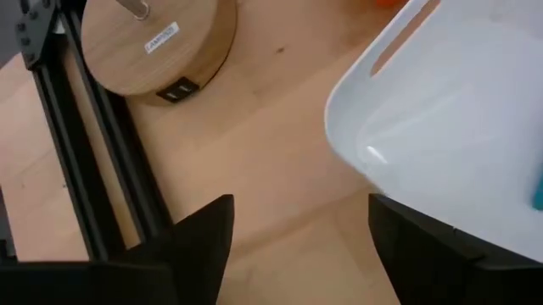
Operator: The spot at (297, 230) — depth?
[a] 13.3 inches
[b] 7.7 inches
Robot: b
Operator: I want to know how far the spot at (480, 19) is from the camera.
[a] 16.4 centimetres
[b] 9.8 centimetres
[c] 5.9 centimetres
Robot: a
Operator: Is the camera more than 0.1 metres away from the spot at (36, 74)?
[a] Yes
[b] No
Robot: a
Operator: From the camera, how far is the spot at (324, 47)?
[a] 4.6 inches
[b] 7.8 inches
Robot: b
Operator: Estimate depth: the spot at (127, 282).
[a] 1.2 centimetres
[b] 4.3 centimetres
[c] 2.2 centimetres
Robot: b
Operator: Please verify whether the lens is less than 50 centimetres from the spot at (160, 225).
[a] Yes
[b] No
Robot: a
